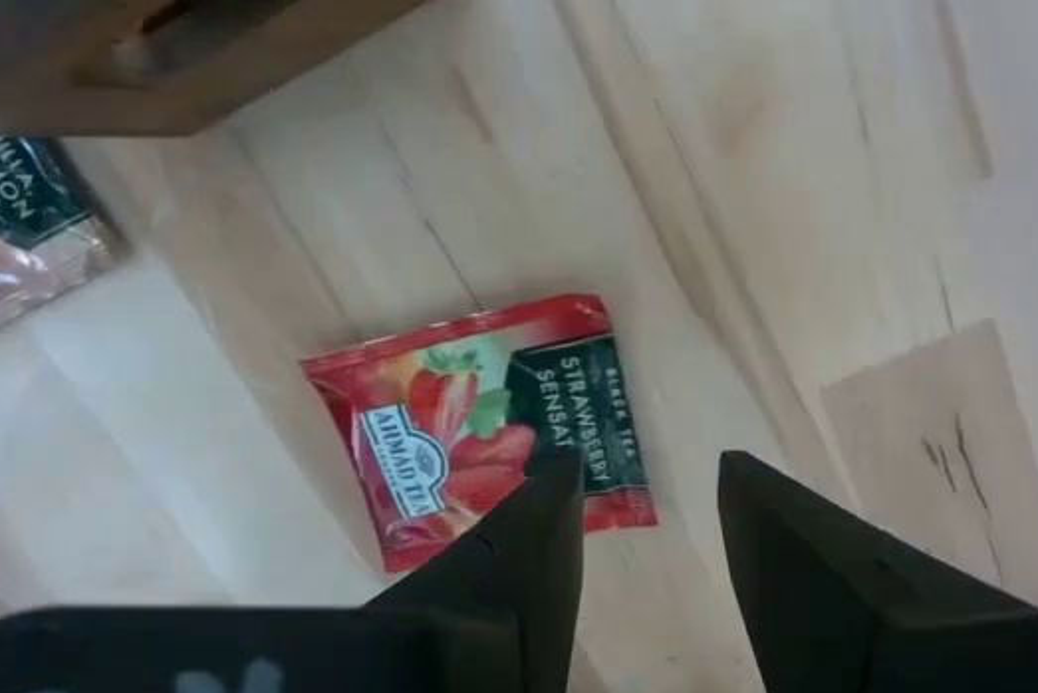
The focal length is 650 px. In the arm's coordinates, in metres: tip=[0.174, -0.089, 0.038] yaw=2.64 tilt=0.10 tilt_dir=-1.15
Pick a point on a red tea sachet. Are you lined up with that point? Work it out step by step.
Red tea sachet: at (481, 457)
Spot straight below the gripper: (650, 375)
Gap right in the image: about -0.042 m
Gap up in the image: about -0.021 m
Image right, in the arm's axes = (cos(yaw), sin(yaw)) = (cos(2.64), sin(2.64)) = (-0.877, 0.481)
Image up, in the arm's axes = (-sin(yaw), cos(yaw)) = (-0.481, -0.877)
Move = gap right * image right + gap up * image up = -0.042 * (-0.877, 0.481) + (-0.021) * (-0.481, -0.877) = (0.047, -0.002) m
Goal = tip + move = (0.174, -0.089) + (0.047, -0.002) = (0.221, -0.091) m
Length of the move = sqrt(0.047^2 + (-0.002)^2) = 0.047 m
Lined up (within 0.02 m)? 0.047 >= 0.02, so no
